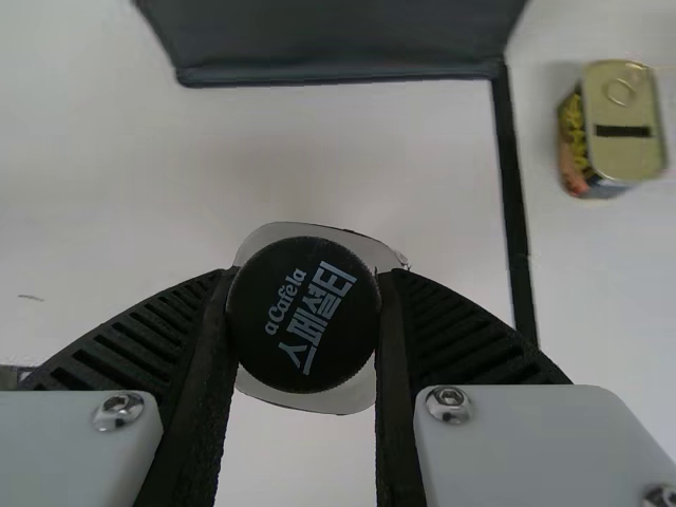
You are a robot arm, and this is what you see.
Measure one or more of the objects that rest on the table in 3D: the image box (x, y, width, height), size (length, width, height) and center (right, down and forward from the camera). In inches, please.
rectangular metal can: [558, 60, 108, 139], [4.0, 2.4, 1.9], [8.5, -3.8, 13.2] in

